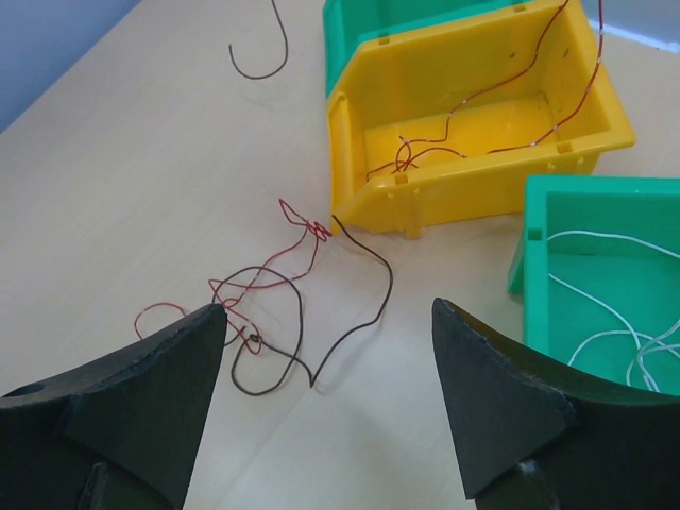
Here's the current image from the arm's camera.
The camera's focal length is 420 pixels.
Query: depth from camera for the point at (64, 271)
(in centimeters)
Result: 38.2
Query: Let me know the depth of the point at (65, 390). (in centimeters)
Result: 7.3
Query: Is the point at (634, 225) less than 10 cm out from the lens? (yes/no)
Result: No
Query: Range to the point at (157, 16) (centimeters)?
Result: 51.8
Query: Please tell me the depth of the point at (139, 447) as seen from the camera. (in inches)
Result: 3.4
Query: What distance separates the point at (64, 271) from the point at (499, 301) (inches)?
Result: 14.8
